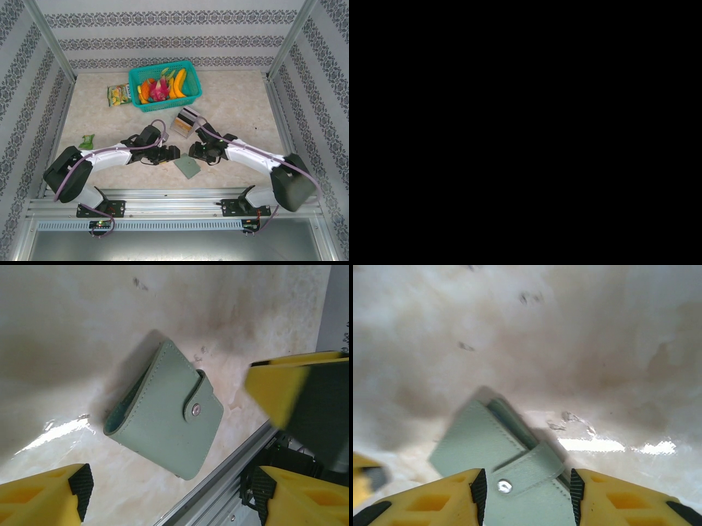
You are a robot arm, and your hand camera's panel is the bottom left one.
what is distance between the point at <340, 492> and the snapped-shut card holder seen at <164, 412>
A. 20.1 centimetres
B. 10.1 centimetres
B
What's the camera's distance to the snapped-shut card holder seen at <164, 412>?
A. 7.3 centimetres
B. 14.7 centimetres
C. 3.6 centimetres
B
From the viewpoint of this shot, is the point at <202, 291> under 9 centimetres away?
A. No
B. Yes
A
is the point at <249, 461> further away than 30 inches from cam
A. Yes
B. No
B
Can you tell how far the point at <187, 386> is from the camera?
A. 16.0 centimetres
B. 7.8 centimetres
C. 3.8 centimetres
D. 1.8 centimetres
A
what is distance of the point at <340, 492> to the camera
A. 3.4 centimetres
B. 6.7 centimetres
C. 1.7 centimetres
B
